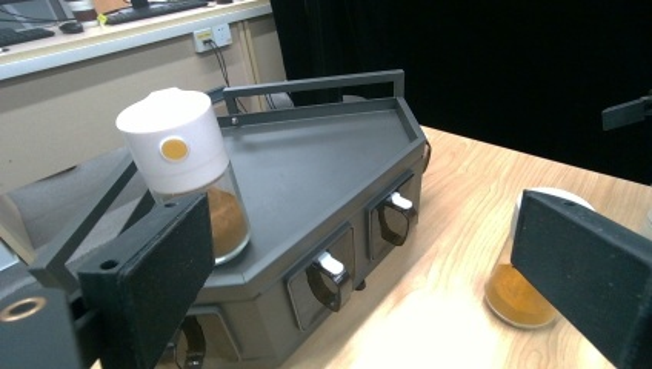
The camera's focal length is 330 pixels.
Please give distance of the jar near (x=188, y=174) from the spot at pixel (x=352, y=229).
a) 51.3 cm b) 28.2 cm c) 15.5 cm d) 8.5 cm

c

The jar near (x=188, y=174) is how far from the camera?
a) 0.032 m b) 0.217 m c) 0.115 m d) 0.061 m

b

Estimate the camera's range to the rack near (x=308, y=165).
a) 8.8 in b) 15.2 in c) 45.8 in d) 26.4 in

b

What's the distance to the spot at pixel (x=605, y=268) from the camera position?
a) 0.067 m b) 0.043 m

a

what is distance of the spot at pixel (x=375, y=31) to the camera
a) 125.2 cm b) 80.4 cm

a

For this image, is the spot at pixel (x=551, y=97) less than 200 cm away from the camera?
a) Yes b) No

a

